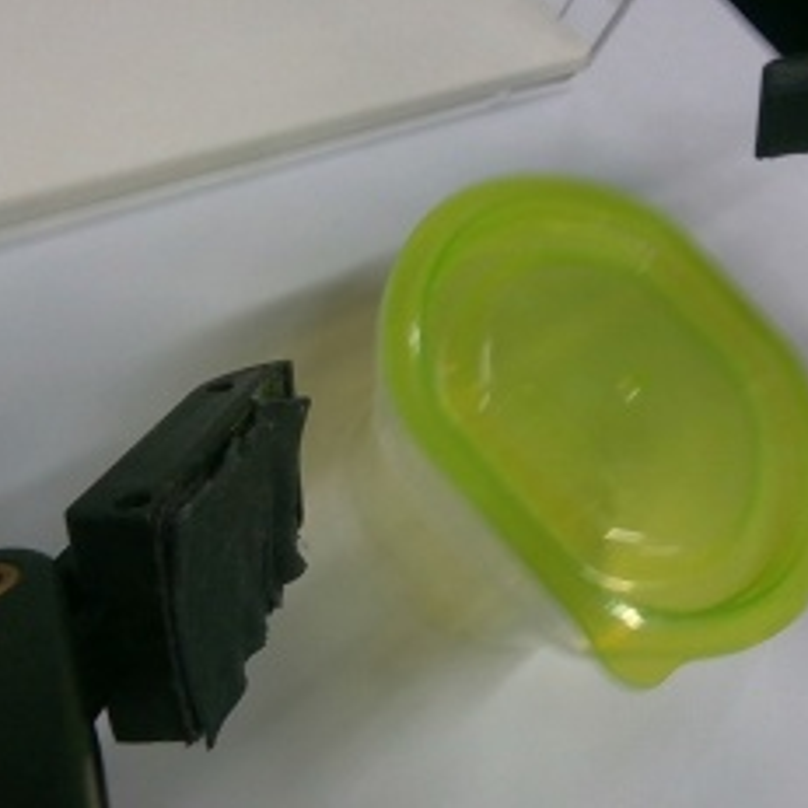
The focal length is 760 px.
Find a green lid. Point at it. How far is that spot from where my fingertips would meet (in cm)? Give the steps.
Where the fingertips would meet: at (561, 439), depth: about 11.4 cm
Green lid: at (603, 397), depth: about 15.6 cm
Forward = object depth - fingertip depth = 15.6 - 11.4 = 4.2 cm
Right of the fingertips: about 1.2 cm
Down from the fingertips: about -0.6 cm
Total distance = sqrt(forward^2 + right^2 + down^2) = sqrt(4.2^2 + 1.2^2 + (-0.6)^2) = 4.4 cm
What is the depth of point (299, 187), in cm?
21.7
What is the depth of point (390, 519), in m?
0.179
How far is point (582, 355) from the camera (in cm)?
15.8
